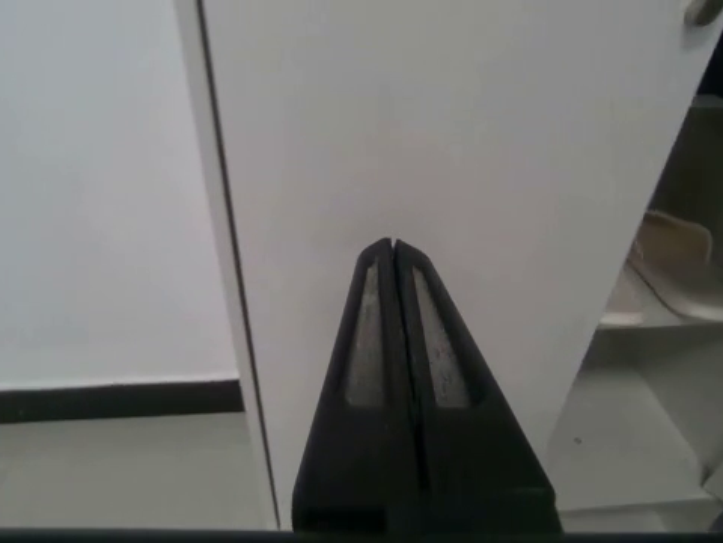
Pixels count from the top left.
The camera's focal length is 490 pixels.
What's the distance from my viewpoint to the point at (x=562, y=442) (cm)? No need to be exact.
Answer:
around 53 cm
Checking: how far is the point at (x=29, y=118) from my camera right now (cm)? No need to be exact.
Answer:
around 44 cm
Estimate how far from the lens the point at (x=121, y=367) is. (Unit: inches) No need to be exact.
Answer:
around 24 in
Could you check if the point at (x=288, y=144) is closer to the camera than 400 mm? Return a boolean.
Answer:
true
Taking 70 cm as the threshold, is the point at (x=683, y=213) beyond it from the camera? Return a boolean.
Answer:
false
